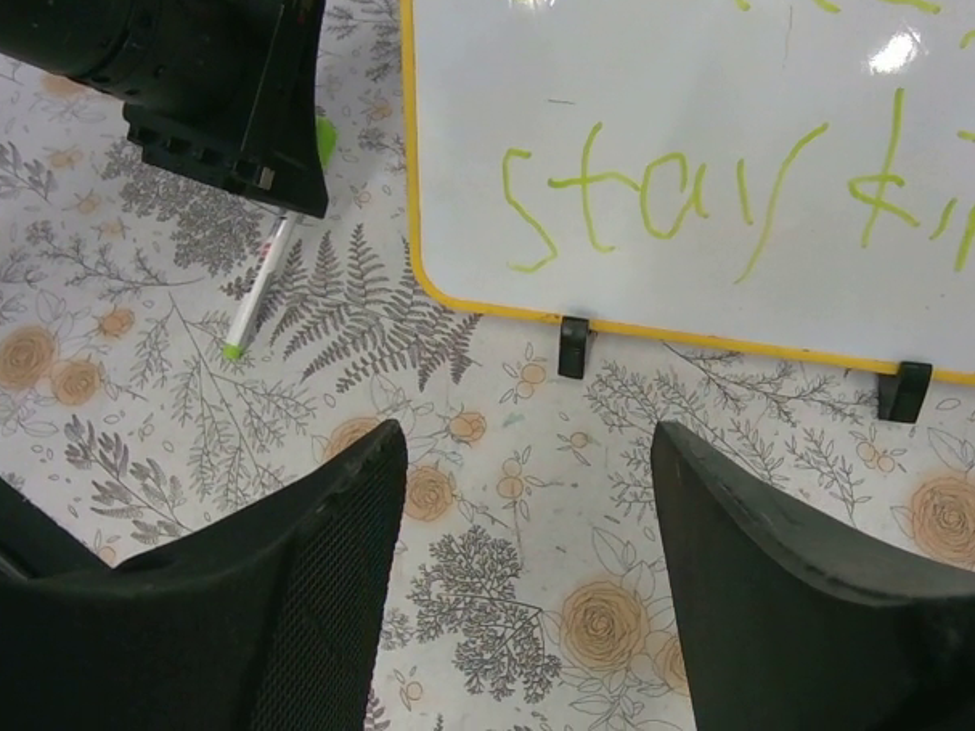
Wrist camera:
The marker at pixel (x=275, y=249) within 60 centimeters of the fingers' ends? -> yes
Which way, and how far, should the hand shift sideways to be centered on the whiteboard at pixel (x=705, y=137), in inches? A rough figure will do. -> right by 3
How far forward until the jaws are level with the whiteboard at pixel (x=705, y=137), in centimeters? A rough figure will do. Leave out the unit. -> 17
